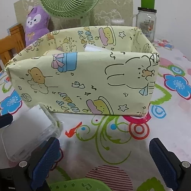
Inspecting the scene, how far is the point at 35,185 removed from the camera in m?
0.054

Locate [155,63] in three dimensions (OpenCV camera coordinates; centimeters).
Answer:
(5.8, -3.2, 10.5)

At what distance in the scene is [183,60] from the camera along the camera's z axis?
300 mm

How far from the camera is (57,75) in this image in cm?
12.7

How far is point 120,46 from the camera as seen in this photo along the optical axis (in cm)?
23.4

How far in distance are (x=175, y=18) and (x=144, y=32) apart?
27.7 centimetres

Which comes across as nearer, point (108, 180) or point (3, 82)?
point (108, 180)

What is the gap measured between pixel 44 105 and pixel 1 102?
6.71 inches

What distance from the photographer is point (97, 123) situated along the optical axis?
6.59 inches

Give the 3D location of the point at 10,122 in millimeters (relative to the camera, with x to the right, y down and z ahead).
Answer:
(-142, 40, 158)

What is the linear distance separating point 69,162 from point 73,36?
234 millimetres

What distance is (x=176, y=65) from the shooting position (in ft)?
0.893

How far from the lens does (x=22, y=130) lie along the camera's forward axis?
0.135 meters

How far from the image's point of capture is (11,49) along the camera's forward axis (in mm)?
562

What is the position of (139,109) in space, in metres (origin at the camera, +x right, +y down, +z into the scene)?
(0.058, 0.019, 0.152)

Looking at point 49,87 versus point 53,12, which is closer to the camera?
point 49,87

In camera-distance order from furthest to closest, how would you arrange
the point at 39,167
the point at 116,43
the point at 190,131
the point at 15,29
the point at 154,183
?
the point at 15,29 → the point at 116,43 → the point at 190,131 → the point at 154,183 → the point at 39,167

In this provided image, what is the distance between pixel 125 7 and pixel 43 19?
367 mm

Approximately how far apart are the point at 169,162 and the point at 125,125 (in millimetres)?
98

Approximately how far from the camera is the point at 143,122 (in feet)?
0.526

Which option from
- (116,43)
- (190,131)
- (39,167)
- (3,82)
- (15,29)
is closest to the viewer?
(39,167)

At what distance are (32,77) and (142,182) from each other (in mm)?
178

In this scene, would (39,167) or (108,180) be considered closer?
(39,167)
